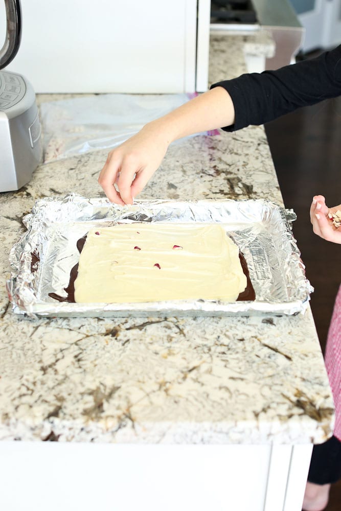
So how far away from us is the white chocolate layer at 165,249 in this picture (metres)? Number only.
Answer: 1.28
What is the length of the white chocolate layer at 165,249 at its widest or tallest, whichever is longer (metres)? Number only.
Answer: 0.24
